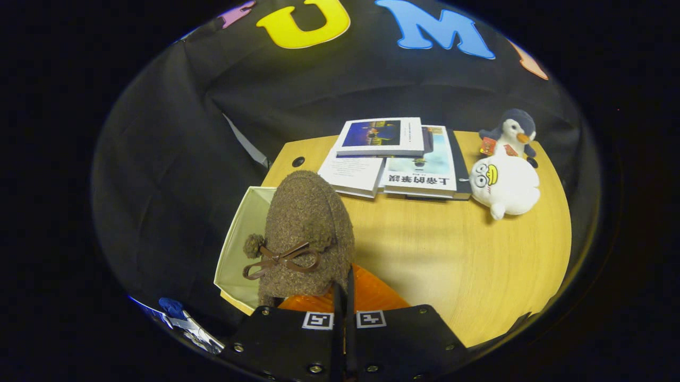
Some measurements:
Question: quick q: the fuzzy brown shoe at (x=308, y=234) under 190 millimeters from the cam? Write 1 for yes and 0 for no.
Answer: 1

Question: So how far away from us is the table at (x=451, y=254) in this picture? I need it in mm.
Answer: 302 millimeters.

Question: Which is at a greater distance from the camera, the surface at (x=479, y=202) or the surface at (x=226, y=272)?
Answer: The surface at (x=479, y=202).

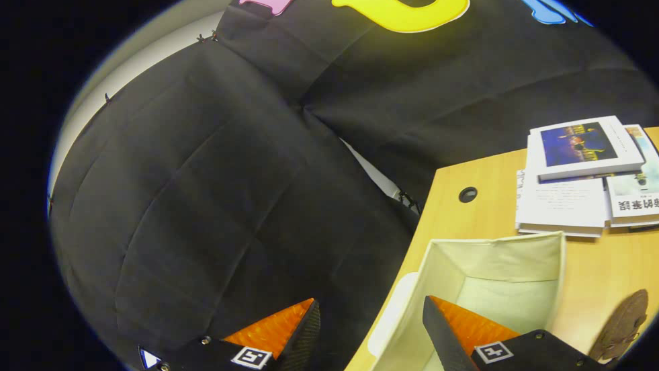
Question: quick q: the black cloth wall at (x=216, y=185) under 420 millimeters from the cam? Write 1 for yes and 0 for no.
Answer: 0

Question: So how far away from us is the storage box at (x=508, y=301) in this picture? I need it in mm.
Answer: 225 millimeters.

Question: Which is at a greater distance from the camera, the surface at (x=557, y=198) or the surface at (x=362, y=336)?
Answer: The surface at (x=362, y=336).

